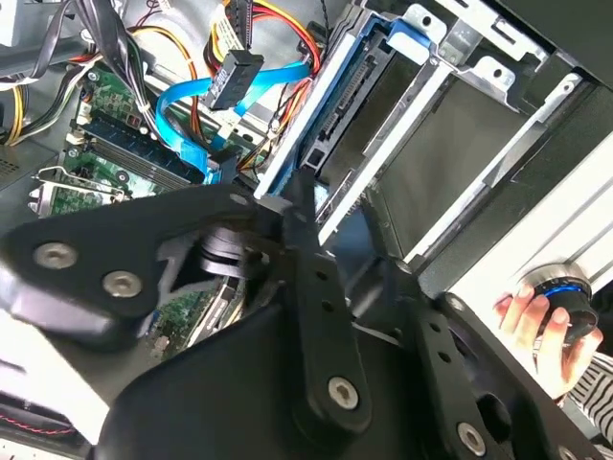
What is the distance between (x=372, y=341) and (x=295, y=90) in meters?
0.184

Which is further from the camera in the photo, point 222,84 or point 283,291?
point 222,84

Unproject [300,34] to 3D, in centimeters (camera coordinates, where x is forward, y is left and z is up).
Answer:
(19.4, 0.2, 9.9)

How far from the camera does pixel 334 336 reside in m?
0.074

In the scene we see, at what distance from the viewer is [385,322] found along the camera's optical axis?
0.345 ft

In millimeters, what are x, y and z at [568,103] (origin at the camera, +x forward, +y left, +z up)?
(144, -101, 48)

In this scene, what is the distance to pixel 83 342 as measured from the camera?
0.063 metres

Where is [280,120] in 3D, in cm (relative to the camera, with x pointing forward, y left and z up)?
(24.8, 1.6, 7.0)

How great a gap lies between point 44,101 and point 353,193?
0.923 ft

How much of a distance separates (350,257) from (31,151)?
0.317m

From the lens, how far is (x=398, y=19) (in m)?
0.142

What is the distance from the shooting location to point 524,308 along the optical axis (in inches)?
15.08

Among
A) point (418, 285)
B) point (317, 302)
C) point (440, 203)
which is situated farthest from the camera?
point (440, 203)

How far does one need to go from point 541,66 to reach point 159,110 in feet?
0.500

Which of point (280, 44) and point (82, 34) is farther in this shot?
point (280, 44)

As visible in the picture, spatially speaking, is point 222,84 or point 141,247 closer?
point 141,247

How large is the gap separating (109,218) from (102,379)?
0.112 ft

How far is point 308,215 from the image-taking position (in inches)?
4.83

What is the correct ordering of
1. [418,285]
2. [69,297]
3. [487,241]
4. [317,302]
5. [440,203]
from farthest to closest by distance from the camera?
[440,203] → [487,241] → [418,285] → [317,302] → [69,297]

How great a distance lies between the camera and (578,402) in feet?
2.265

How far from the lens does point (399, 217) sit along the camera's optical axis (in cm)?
27.0

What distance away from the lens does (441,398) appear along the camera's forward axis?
7.1 centimetres

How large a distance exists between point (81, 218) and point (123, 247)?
0.037 ft
